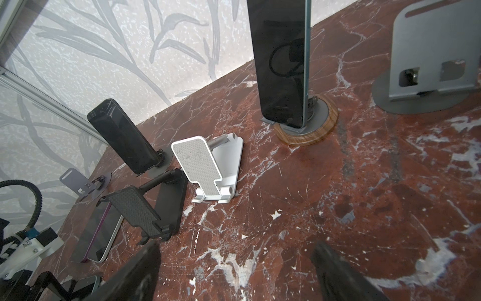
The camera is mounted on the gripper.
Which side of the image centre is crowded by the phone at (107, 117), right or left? Left.
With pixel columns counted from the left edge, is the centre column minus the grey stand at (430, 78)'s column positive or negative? Negative.
